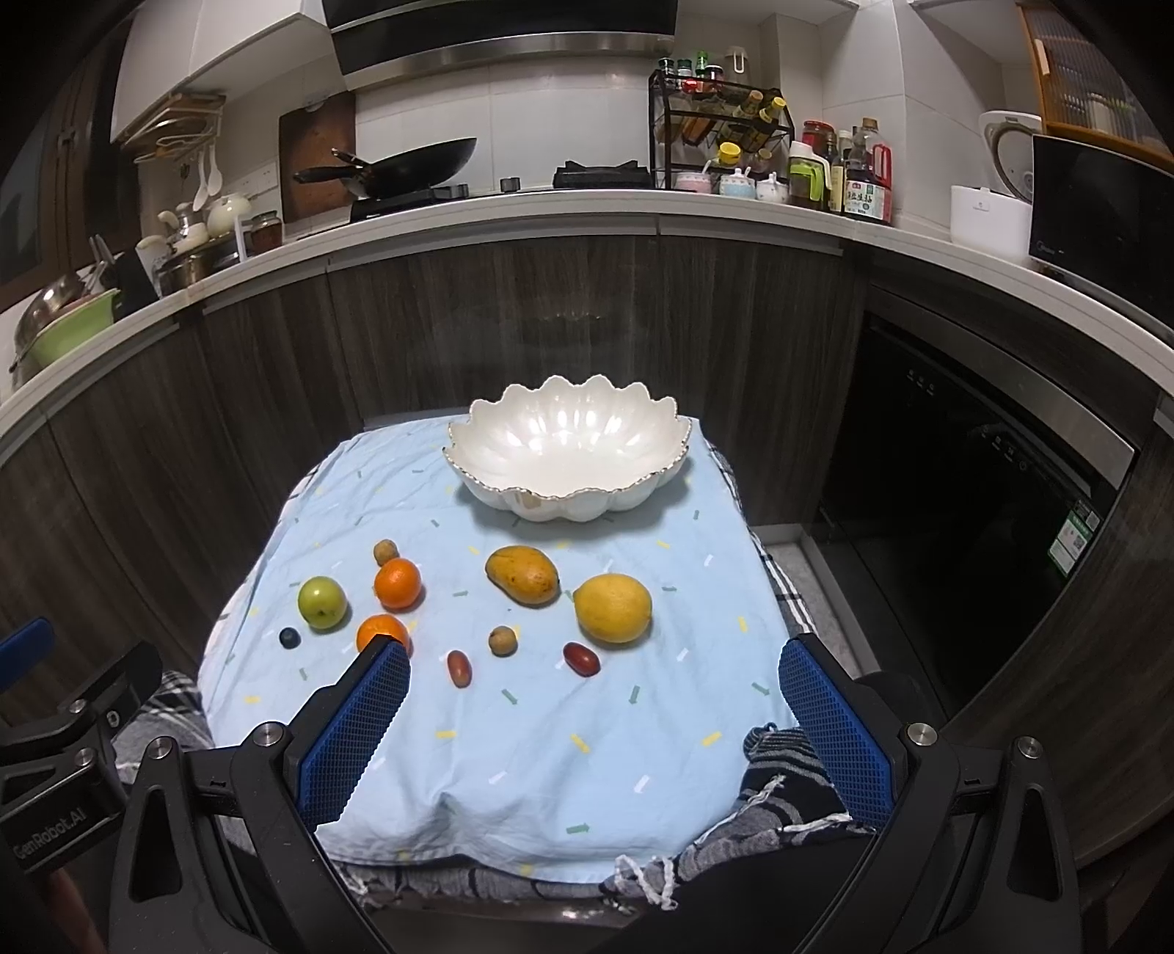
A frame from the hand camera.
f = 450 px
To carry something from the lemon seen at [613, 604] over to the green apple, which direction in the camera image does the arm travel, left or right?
Left.
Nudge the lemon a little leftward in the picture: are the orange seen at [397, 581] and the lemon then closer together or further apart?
Closer together.
